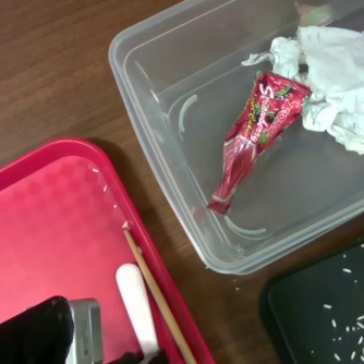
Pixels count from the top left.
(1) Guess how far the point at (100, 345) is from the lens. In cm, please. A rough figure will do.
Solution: Approximately 22 cm.
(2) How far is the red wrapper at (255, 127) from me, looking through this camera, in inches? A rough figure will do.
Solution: About 12 in.
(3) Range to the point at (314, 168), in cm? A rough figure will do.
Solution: Its depth is about 31 cm.
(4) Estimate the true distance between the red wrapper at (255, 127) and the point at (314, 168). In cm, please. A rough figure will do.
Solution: approx 7 cm
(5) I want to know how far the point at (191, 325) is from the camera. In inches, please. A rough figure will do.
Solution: 12 in from the camera.
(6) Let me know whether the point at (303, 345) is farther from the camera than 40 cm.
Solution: No.
